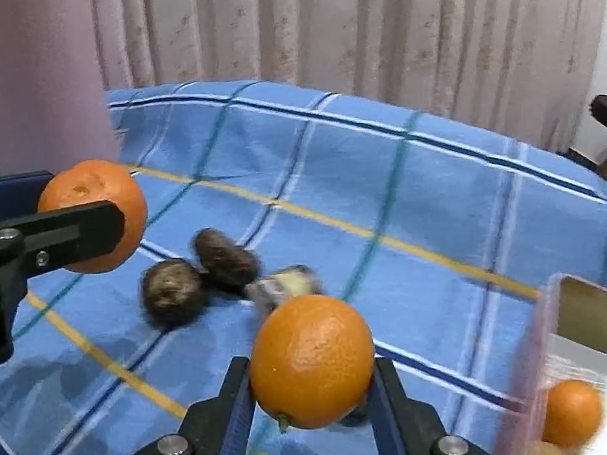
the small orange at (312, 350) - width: 0.033 m
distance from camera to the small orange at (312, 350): 0.101 m
